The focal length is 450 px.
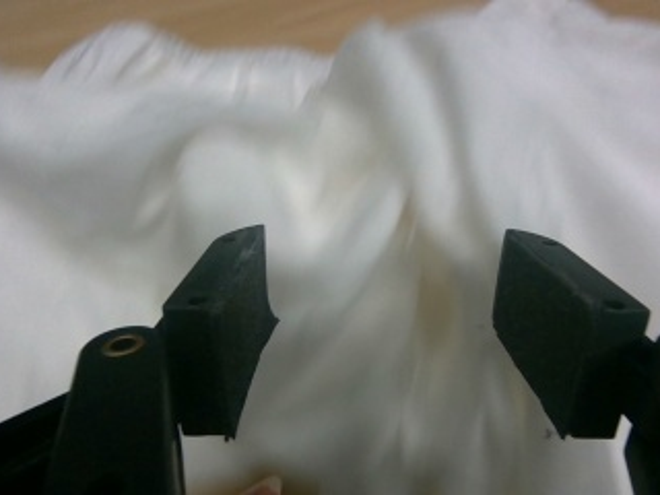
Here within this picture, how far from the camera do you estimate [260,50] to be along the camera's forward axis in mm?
325

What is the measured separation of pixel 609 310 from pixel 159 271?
179mm

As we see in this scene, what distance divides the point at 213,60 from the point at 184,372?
28.7 cm

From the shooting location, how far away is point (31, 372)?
18.4 cm

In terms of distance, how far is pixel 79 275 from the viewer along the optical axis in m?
0.208

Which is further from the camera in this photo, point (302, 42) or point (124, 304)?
point (302, 42)

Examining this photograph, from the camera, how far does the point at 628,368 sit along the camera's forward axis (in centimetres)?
7.1

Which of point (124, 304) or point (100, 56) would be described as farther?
point (100, 56)

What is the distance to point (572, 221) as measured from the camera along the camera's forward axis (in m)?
0.218

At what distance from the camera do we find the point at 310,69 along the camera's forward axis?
0.305 m

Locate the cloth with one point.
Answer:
(370,174)

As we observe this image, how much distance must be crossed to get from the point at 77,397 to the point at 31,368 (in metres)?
0.158

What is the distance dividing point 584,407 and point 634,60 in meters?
0.339

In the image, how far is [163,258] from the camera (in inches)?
8.05

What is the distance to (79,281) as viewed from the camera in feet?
0.678

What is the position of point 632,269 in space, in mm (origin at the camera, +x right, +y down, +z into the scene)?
(142, 10, 206)

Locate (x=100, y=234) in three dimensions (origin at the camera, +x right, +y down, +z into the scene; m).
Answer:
(-0.110, -0.006, 0.217)
